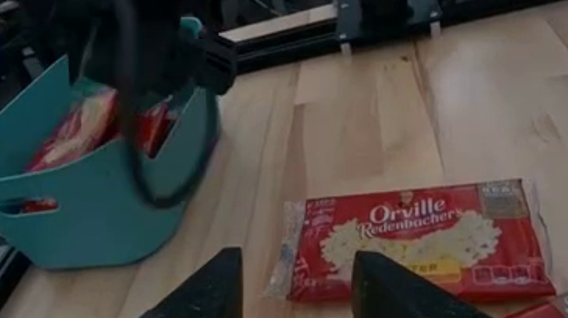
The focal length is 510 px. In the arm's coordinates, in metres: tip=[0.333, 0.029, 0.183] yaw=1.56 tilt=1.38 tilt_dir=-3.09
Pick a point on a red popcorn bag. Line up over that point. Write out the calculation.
Red popcorn bag: at (459, 229)
Going straight down, the gripper lands: below the picture
Gap right in the picture ≈ 0.079 m
Gap up in the picture ≈ 0.188 m
Picture right, in the arm's axes = (cos(yaw), sin(yaw)) = (cos(1.56), sin(1.56)) = (0.011, 1.000)
Picture up, in the arm's axes = (-sin(yaw), cos(yaw)) = (-1.000, 0.011)
Move = gap right · picture right + gap up · picture up = 0.079 · (0.011, 1.000) + 0.188 · (-1.000, 0.011) = (-0.187, 0.081) m
Goal = tip + move = (0.333, 0.029) + (-0.187, 0.081) = (0.146, 0.110) m
Length of the move = √((-0.187)² + 0.081²) = 0.204 m
Lined up before the move (within 0.02 m)? 0.204 ≥ 0.02, so no
